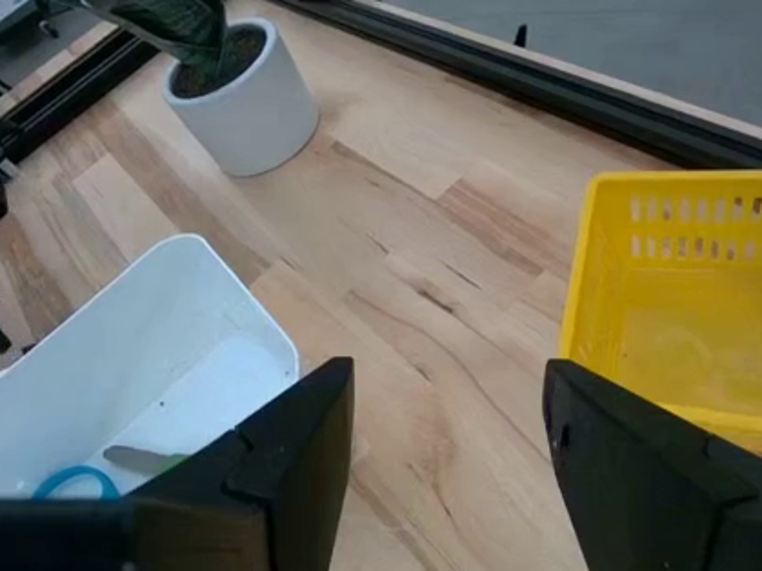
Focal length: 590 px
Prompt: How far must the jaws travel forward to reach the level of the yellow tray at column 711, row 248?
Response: 17.2 cm along the approach axis.

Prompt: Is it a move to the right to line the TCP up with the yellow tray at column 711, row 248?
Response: Yes.

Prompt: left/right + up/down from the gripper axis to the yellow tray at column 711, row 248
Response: Shift 14.0 cm right and 2.7 cm down.

